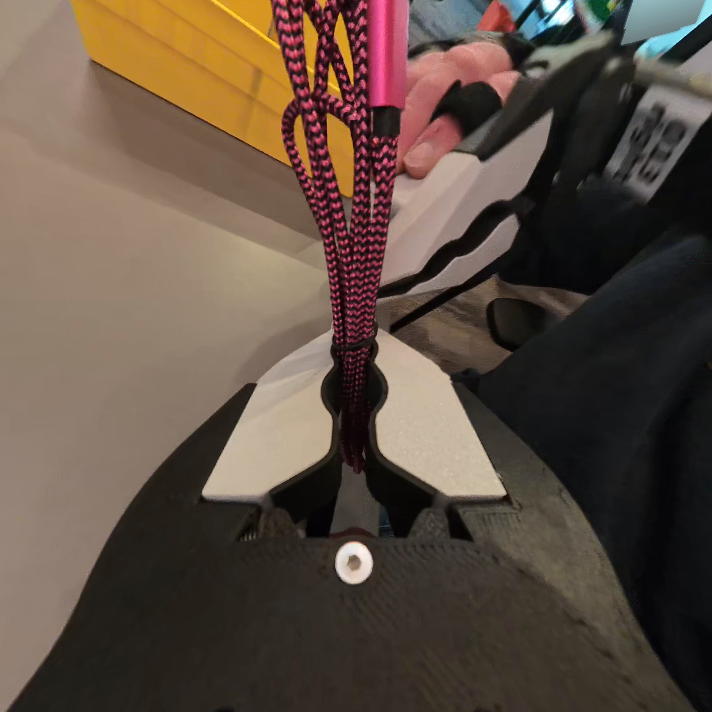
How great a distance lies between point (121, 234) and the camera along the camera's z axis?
0.235 meters

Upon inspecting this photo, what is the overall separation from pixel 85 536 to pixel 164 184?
10.77 inches

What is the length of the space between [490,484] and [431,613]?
29mm

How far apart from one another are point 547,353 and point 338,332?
289 mm

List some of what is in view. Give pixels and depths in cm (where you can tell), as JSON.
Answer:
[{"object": "beige table", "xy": [115, 308], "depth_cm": 21.8}, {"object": "bundled cable", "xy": [348, 246]}]

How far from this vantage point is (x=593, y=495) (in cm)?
23.2

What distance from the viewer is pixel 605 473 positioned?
23.3cm

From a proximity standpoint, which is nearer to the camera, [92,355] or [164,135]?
[92,355]

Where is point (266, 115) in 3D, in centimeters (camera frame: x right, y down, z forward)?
(-8.7, -23.4, 29.1)

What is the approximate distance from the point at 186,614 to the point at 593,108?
0.663 ft

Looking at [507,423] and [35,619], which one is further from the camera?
[507,423]

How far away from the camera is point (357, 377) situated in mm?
111

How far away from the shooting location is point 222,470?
6.8 cm

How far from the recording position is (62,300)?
0.204 meters

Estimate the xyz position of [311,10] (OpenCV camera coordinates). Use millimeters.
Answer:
(-10, -81, 70)

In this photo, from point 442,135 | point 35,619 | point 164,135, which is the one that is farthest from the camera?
point 164,135

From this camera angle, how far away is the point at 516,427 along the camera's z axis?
293 mm

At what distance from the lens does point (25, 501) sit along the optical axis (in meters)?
0.169
